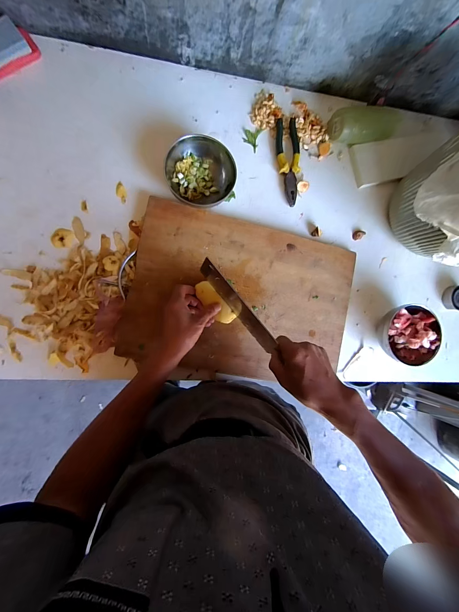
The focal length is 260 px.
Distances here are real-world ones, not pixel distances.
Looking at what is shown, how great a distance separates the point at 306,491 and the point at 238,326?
0.33m

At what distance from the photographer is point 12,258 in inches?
19.90

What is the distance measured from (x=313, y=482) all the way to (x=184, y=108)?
0.72m

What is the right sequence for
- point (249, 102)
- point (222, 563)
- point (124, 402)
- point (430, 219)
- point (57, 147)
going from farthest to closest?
point (249, 102)
point (57, 147)
point (430, 219)
point (124, 402)
point (222, 563)

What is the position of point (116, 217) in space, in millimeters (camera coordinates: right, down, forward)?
(-238, -185, 541)

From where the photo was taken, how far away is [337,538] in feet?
0.76

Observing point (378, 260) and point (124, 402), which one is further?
point (378, 260)

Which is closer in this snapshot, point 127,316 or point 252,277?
point 127,316

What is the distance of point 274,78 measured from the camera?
0.59 metres

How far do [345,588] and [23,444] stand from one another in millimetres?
1549

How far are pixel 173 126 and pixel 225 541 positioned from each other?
2.301 feet

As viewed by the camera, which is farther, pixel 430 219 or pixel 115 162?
pixel 115 162

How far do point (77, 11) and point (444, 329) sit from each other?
3.501 feet

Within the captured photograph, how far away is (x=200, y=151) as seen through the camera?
549 millimetres

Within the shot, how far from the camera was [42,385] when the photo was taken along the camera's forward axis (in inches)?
49.04

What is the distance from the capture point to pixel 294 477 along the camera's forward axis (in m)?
0.28

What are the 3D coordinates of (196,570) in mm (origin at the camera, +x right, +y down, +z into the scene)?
(-25, 196, 190)

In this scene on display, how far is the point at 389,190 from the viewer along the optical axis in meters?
0.64

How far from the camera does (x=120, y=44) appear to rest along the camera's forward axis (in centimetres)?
53.6

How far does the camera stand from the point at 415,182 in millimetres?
586

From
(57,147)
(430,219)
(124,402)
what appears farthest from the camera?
(57,147)

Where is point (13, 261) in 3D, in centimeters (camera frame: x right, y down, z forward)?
(-42.5, -8.7, 50.5)

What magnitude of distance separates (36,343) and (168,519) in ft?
1.47
